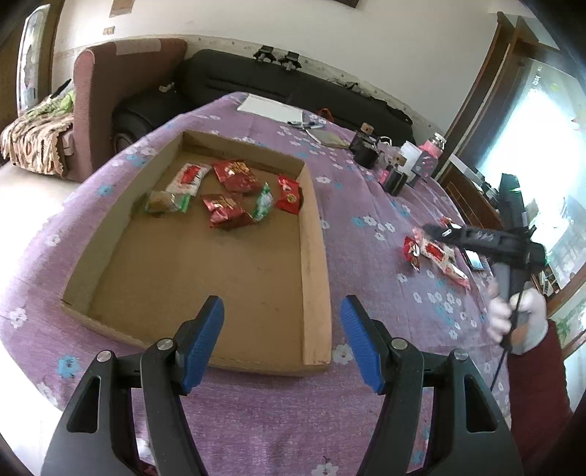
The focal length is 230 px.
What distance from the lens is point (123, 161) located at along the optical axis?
0.814 ft

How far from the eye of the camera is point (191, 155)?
0.31 m

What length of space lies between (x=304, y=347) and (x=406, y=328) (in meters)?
0.14

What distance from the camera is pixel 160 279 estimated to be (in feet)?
0.58

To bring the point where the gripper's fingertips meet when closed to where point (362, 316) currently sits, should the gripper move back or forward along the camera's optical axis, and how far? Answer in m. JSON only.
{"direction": "back", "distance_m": 0.039}

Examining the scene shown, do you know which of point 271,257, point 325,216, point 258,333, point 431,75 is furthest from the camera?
point 431,75

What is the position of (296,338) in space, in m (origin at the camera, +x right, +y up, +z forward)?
(0.012, -0.086, 0.184)

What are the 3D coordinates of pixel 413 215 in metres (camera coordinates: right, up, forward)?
(0.295, 0.057, 0.448)

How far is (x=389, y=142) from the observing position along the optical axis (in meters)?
1.43

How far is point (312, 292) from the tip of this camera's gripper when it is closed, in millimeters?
81

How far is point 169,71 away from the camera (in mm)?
1109

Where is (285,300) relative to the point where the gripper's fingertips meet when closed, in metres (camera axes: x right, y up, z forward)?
(0.003, -0.022, 0.077)

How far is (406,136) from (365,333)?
186.3 cm

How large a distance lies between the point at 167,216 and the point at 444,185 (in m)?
1.72

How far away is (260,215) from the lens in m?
0.25

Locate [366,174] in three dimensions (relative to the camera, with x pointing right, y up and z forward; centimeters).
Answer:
(19.8, 15.6, 49.2)

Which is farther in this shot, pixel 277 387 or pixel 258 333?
pixel 258 333

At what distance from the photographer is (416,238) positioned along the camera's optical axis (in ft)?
1.22

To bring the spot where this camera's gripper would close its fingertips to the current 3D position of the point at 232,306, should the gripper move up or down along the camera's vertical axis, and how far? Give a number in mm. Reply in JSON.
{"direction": "down", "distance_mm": 22}

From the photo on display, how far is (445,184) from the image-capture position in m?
1.27

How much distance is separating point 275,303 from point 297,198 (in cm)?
15.3

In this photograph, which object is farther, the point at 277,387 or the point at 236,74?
the point at 236,74

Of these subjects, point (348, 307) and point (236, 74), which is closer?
point (348, 307)

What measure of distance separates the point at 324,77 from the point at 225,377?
1860 millimetres

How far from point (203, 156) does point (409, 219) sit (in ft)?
1.38

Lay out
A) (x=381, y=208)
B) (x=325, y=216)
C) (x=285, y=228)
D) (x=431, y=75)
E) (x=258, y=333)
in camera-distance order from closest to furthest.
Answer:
(x=258, y=333) < (x=285, y=228) < (x=325, y=216) < (x=381, y=208) < (x=431, y=75)

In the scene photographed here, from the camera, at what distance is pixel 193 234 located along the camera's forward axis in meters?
0.22
